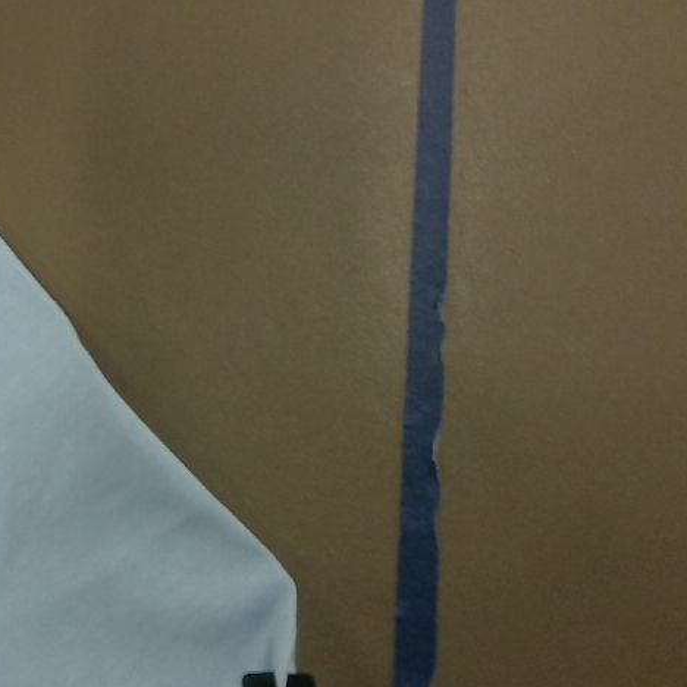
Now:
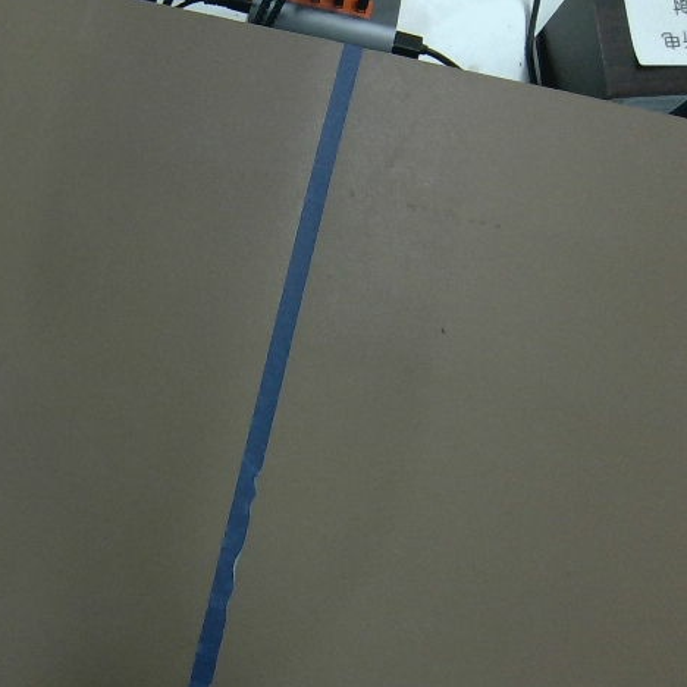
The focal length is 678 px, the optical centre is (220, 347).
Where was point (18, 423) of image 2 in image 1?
[42, 279]
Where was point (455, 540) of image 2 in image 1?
out of view
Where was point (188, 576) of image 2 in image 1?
[356, 481]
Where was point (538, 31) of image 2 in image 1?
out of view
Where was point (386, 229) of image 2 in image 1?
out of view
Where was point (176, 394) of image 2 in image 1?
[286, 196]
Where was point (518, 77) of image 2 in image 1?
out of view
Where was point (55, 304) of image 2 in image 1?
[81, 105]
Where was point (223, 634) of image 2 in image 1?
[440, 578]
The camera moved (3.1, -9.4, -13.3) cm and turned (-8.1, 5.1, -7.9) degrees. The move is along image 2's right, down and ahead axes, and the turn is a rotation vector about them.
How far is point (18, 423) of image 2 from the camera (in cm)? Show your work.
Same point in image 1: (42, 279)
Lens distortion: small
Corrected for the turn = (42, 279) rotated by (8.1, -5.1, 7.9) degrees = (-11, 147)
Disparity in y = 147 - 423 = -276 px
Pixels from centre = 147 - 347 = -200 px
Depth = (focal length * move down - pixels from centre * move ahead) / disparity = (678 * (-9.4) - (-200) * (-13.3)) / (-276) = (-6373.2 - 2660) / (-276) = -9033.2 / (-276) = 32.7 cm
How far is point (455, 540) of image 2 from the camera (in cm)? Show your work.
Same point in image 1: out of view, so can't triangulate
Depth by eye: about 32.0 cm
